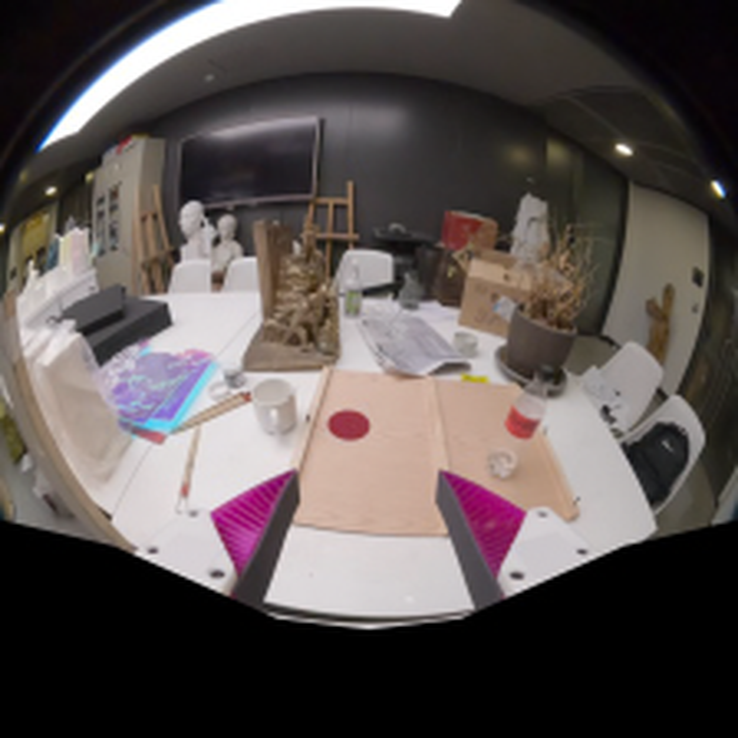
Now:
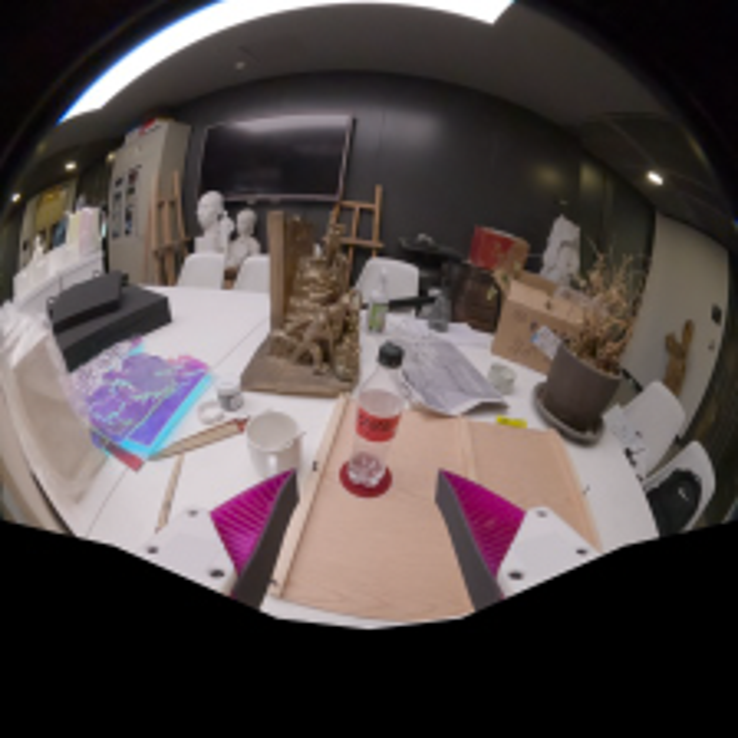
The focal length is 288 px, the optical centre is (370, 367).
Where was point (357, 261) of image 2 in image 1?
[335, 254]
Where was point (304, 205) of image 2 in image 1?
[281, 206]
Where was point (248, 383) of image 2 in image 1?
[248, 365]
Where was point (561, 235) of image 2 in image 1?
[529, 212]
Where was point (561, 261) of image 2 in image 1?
[531, 237]
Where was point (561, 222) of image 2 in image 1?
[528, 199]
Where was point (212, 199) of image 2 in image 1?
[193, 208]
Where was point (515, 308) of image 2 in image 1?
[476, 282]
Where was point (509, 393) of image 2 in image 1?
[473, 356]
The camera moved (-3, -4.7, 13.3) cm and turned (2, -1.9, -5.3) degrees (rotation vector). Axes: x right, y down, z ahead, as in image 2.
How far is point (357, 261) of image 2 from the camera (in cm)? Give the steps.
In image 1: (335, 254)
Lens distortion: small
With the camera's turn undone = (335, 254) rotated by (-2, 1.9, 5.3) degrees = (355, 263)
Disparity in x = 355 - 357 = -2 px, too small to triangulate
Estimated depth ≈ 244.1 cm
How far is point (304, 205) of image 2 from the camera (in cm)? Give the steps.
In image 1: (281, 206)
Lens distortion: too large to triangulate
Estimated depth ≈ 220.8 cm
